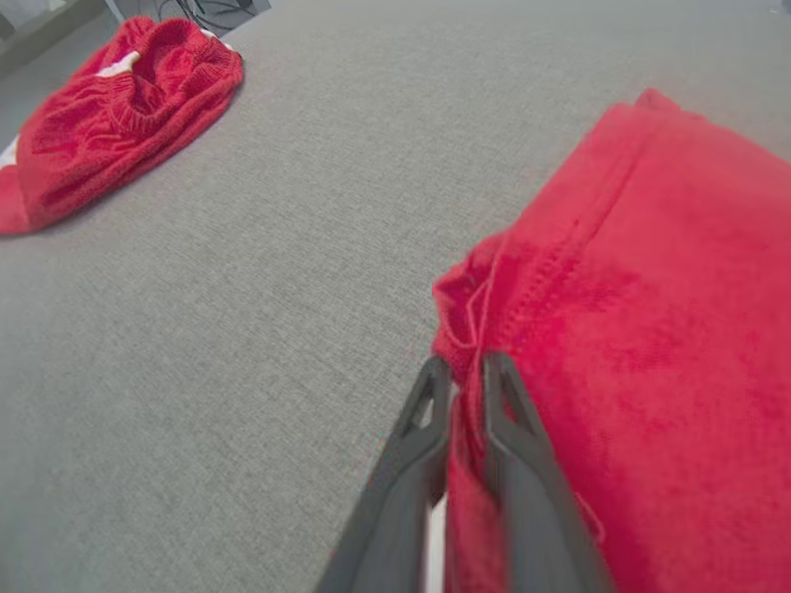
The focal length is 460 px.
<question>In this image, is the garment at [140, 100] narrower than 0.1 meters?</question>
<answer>Yes.</answer>
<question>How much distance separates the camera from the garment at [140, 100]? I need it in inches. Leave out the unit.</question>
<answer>11.6</answer>
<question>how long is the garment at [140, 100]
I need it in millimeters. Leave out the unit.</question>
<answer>203</answer>
